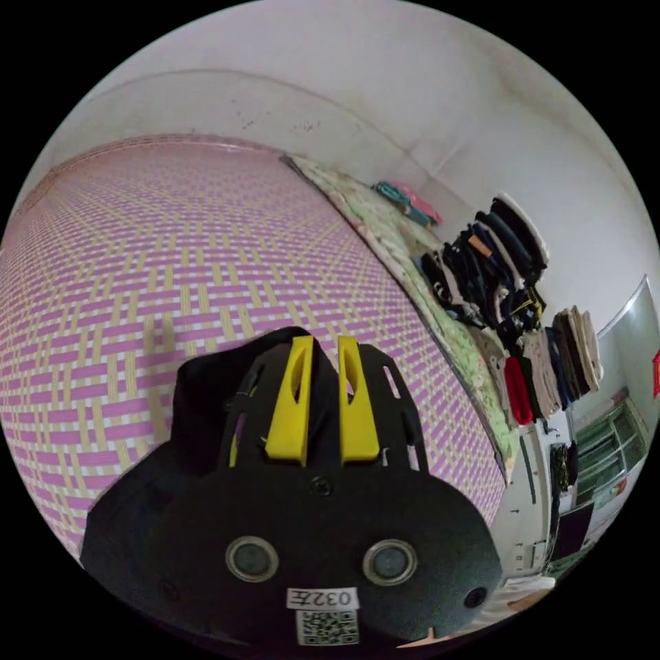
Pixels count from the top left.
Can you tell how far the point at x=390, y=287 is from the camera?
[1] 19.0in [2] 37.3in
[1]
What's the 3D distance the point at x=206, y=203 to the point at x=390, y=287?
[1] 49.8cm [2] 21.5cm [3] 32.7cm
[1]
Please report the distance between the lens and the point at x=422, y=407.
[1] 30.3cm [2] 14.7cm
[1]
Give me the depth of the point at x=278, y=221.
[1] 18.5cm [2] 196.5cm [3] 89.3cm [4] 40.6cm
[4]
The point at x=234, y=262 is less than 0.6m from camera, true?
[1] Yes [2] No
[1]
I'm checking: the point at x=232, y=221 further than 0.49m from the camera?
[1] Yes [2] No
[2]
